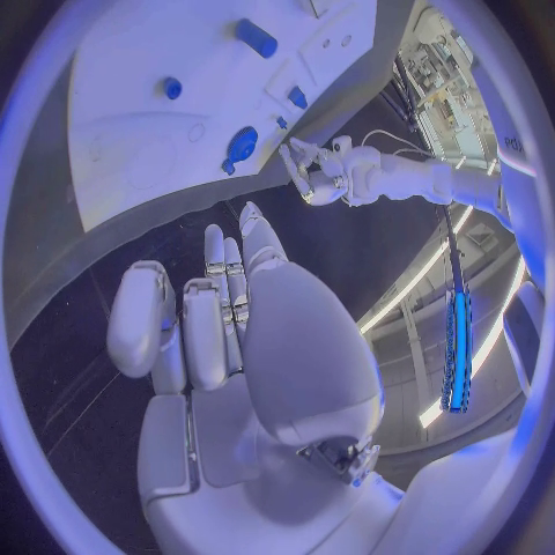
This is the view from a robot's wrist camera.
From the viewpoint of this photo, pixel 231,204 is 35.5in away.
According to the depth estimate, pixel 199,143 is 6.7in from the camera.
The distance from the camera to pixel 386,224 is 31.9in.
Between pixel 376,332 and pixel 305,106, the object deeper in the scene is pixel 376,332.
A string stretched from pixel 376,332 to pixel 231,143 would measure 138.9in.
